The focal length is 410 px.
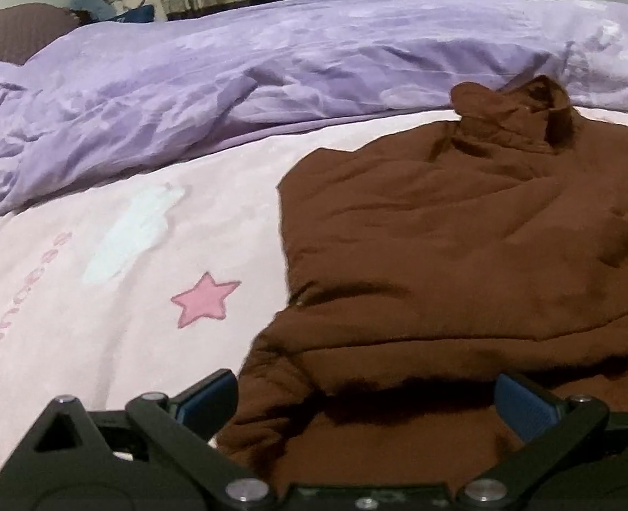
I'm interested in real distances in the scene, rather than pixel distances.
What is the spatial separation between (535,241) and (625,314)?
0.067 m

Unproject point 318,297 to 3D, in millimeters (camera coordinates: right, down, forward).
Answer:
(2, 21, 206)

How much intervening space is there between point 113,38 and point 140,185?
117.5 cm

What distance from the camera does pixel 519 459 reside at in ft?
0.204

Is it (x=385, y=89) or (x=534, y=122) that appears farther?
(x=385, y=89)

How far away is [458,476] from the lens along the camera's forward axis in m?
0.140

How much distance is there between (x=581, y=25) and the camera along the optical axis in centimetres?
53.3

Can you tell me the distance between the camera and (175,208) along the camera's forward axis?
38.5 centimetres

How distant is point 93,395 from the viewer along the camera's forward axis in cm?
23.5

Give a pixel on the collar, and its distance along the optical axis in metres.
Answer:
(514,110), 0.343 metres

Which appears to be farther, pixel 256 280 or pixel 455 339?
pixel 256 280

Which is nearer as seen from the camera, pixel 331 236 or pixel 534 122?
pixel 331 236

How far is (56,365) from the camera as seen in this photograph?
259 millimetres

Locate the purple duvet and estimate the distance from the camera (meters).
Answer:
[250, 94], 0.486 meters

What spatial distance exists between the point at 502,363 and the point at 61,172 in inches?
21.60

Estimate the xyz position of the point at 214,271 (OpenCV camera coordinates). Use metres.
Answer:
(-0.075, 0.012, 0.305)

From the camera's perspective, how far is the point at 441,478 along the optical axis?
141 millimetres

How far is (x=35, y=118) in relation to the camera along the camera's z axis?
0.599 metres

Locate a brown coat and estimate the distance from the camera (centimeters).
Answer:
[512, 246], 21.0 centimeters

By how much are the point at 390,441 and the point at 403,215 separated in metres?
0.151
